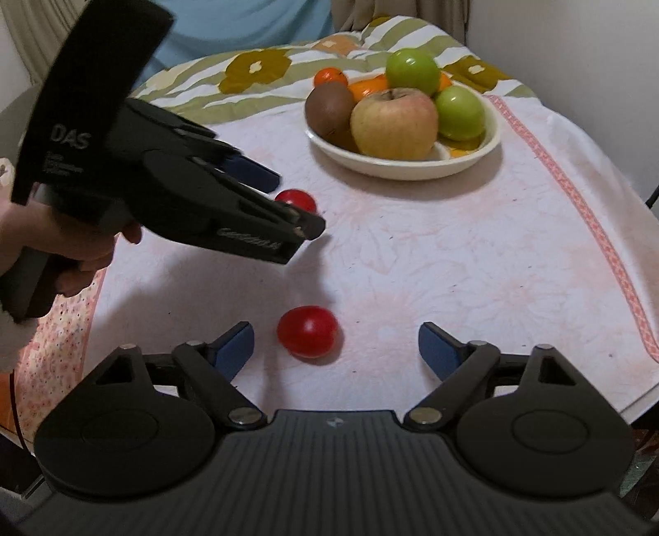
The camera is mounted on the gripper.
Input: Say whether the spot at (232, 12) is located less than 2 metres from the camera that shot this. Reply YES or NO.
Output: YES
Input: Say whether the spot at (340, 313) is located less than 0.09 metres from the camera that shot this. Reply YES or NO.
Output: NO
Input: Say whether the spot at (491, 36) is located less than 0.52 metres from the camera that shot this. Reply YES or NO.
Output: NO
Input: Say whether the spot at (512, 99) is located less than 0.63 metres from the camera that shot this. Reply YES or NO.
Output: YES
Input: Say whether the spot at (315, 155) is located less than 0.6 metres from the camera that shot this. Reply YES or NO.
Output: YES
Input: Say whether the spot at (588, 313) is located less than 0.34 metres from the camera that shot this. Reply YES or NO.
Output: YES
